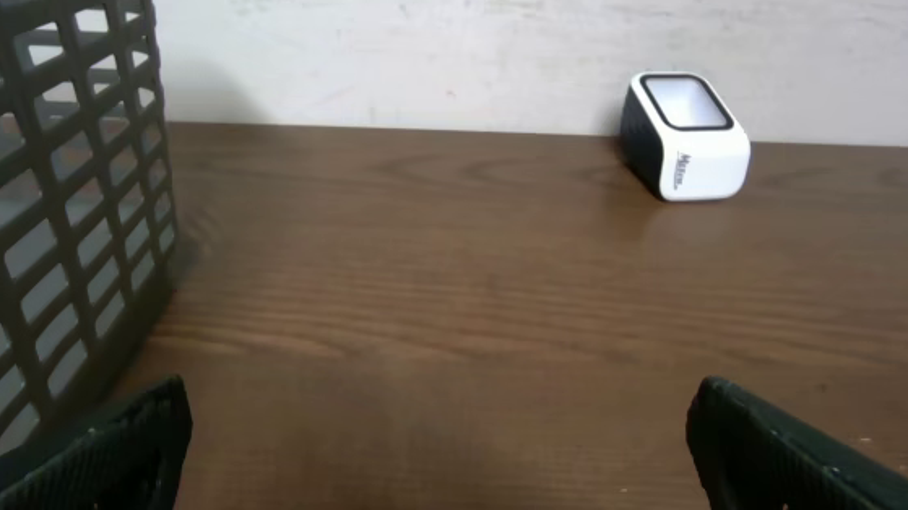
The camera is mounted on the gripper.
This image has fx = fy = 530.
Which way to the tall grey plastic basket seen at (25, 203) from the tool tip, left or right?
left
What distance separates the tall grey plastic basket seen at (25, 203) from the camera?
19.3 centimetres
